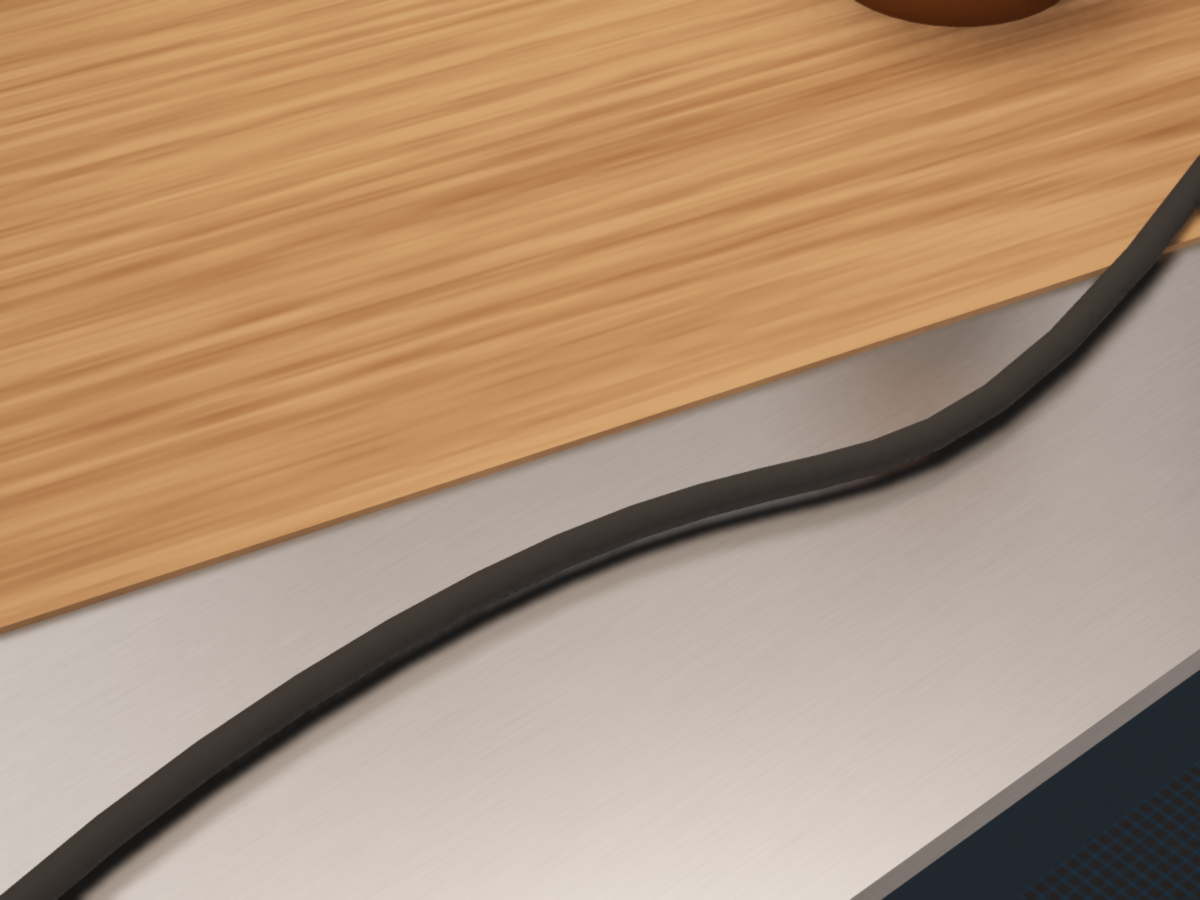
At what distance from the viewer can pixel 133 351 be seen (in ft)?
1.66

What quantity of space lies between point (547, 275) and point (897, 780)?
0.14 m

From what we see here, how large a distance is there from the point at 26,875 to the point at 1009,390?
0.641 ft

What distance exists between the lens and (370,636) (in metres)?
0.44

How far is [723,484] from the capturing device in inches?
18.33

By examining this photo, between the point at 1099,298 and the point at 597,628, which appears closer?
the point at 597,628

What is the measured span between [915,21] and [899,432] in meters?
0.15

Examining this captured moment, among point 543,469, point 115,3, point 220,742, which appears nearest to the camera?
point 220,742

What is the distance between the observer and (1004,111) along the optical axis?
567mm

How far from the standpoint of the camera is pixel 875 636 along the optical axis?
447 millimetres

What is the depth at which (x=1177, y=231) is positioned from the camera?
0.53m

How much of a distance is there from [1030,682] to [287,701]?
12.0cm

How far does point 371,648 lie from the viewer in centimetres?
43.6

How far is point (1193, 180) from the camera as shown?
535 mm

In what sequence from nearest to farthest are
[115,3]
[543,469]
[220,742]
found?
[220,742], [543,469], [115,3]

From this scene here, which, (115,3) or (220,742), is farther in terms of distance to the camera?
(115,3)

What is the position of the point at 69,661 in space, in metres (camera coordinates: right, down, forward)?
(-0.087, 0.035, 0.444)

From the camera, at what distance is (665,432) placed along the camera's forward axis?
19.23 inches

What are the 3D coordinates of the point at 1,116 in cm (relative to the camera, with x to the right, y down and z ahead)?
(-12.6, -7.0, 57.0)

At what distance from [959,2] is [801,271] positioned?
0.10m

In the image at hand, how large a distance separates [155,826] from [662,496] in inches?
4.14

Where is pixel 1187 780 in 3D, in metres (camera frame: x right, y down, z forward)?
(0.319, 0.179, 1.466)

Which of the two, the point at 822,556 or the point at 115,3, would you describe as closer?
the point at 822,556
